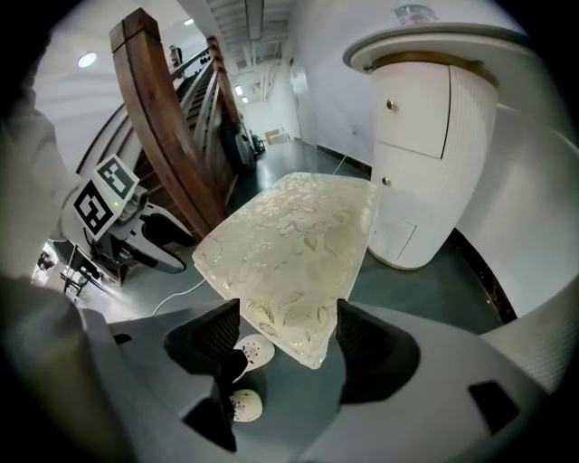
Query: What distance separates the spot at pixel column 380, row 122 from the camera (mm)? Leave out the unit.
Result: 278
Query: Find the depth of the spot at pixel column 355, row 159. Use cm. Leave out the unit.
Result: 124.3
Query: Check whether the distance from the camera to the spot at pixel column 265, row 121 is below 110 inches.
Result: No.
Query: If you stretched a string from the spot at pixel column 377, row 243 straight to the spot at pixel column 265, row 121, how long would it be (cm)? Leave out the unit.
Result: 605.7
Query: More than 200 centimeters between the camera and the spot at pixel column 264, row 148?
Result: Yes.
